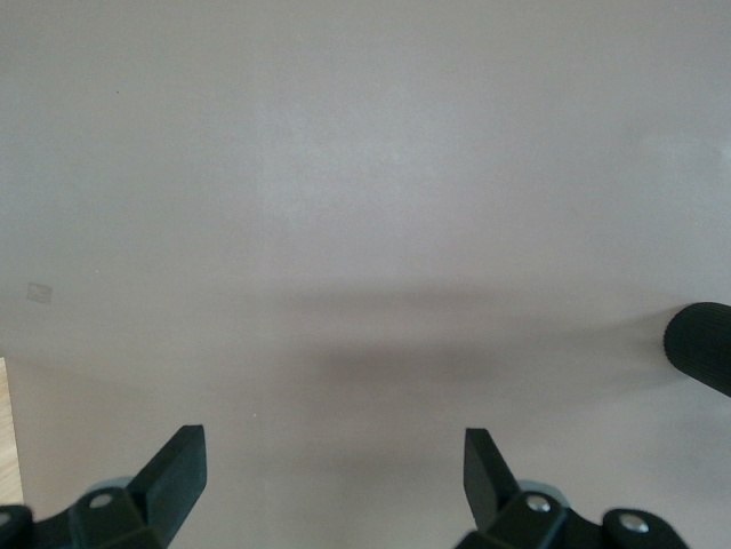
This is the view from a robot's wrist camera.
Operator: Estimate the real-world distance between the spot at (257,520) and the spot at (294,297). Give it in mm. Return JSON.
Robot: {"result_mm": 305}
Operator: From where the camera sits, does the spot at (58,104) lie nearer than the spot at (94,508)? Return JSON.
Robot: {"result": false}
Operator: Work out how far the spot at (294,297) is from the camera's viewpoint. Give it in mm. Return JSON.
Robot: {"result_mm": 541}
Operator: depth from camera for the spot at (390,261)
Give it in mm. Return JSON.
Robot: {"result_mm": 534}
